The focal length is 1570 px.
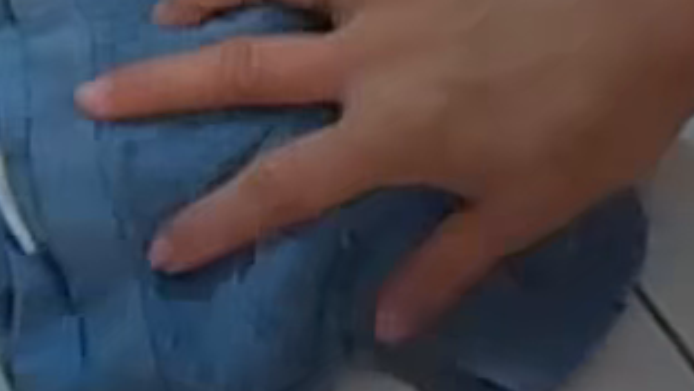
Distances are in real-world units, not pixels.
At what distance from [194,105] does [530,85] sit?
94mm

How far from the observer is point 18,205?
43.5 centimetres

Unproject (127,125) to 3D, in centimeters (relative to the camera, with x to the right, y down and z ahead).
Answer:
(-6.2, -2.0, 44.0)

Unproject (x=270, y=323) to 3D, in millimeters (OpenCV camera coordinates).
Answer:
(-21, 35, 426)

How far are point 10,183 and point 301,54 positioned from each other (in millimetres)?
90

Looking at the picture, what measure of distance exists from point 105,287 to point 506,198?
0.113m

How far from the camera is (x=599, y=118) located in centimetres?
41.1

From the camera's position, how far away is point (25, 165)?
436mm

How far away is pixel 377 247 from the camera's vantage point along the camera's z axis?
42.7cm

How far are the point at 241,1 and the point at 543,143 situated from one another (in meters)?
0.096

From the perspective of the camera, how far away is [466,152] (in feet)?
1.364

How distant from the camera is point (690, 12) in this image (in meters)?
0.397

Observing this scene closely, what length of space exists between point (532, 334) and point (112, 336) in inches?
4.68

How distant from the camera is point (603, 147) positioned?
0.414m

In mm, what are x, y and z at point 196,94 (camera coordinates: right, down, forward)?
(-42, -28, 436)

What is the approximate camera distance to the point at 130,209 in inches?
17.06

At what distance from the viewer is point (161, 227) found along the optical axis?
1.419ft

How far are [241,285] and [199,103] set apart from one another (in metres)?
0.053
